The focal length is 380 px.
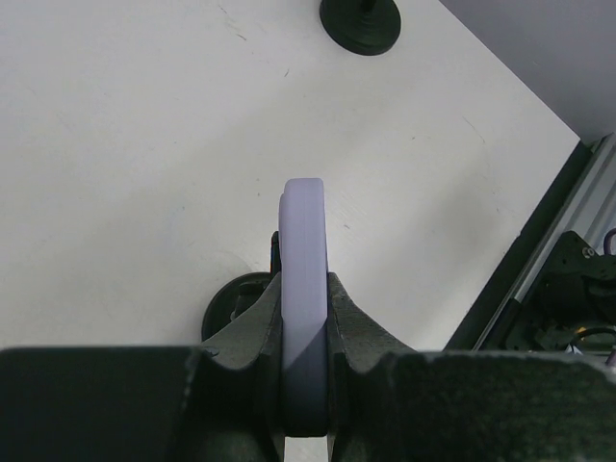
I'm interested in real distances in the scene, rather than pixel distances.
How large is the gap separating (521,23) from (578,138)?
0.589 feet

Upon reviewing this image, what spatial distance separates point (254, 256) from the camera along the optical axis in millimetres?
368

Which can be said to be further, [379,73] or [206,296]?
[379,73]

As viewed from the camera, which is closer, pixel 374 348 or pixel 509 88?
pixel 374 348

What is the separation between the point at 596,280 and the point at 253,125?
0.396 m

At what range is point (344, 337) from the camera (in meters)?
0.084

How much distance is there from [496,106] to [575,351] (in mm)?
307

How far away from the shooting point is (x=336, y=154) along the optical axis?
41.3 cm

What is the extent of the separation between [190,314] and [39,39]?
30.6 centimetres

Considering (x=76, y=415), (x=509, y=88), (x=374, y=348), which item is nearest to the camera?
(x=76, y=415)

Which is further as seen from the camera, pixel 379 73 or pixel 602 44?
pixel 602 44

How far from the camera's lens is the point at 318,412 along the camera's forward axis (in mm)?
91

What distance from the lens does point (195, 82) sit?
39.3cm

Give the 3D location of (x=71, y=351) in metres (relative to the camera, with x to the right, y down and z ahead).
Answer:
(-0.022, 0.011, 0.034)

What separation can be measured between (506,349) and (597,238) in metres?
0.206

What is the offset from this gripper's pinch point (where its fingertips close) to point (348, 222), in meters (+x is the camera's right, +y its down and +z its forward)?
(0.042, -0.032, 0.249)

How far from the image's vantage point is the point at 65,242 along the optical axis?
0.332m

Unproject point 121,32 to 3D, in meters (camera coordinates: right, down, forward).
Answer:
(-0.195, -0.212, 0.386)

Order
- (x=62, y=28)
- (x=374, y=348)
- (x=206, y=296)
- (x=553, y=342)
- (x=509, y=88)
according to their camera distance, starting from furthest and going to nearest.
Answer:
1. (x=509, y=88)
2. (x=553, y=342)
3. (x=62, y=28)
4. (x=206, y=296)
5. (x=374, y=348)

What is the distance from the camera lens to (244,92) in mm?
404

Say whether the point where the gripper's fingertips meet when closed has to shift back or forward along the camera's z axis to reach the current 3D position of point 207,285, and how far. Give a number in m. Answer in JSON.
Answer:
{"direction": "forward", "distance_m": 0.202}

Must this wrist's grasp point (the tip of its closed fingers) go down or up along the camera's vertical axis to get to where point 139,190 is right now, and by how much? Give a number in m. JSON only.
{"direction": "up", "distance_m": 0.062}

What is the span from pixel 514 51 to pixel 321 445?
1.837 ft

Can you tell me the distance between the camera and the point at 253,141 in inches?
15.51

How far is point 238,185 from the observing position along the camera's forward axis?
1.246 ft

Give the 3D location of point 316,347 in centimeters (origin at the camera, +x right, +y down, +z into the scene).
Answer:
(0.1, 2.8, 9.5)

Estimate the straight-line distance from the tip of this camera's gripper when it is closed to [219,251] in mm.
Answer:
228
